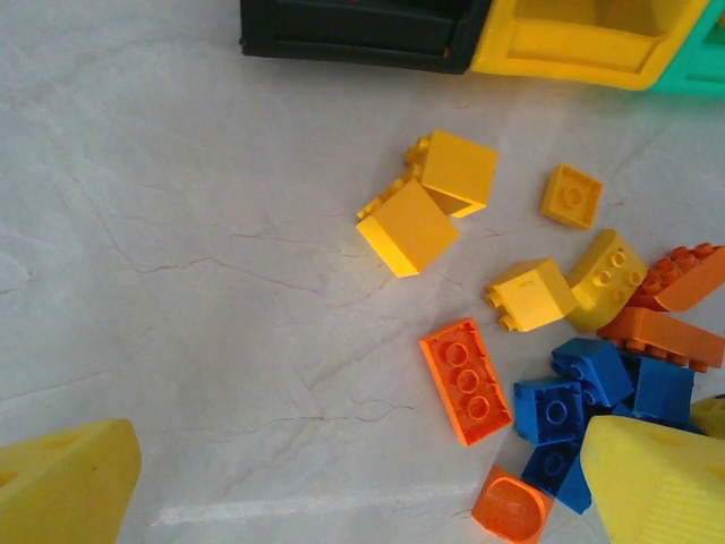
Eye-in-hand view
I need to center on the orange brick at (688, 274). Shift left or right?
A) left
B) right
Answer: B)
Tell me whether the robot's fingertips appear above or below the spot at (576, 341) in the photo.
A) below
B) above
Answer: A)
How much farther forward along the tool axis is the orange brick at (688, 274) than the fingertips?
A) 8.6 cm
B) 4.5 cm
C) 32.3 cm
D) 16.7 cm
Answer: D)
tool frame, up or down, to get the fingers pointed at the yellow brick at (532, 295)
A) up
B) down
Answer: B)
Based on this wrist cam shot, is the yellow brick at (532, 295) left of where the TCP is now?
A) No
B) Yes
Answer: A)
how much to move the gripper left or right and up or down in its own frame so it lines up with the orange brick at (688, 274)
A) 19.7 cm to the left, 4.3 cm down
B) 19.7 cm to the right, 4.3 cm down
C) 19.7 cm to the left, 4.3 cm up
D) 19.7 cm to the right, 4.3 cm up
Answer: B)
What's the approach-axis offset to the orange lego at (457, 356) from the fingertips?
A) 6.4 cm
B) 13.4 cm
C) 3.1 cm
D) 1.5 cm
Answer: B)
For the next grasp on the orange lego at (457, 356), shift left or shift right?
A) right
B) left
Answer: A)
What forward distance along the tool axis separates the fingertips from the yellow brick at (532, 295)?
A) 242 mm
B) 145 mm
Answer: B)
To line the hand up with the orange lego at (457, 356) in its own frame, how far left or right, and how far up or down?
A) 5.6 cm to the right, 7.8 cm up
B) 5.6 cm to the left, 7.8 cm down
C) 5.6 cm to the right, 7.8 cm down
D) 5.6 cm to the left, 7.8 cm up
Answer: C)
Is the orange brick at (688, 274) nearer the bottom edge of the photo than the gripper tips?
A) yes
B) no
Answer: B)
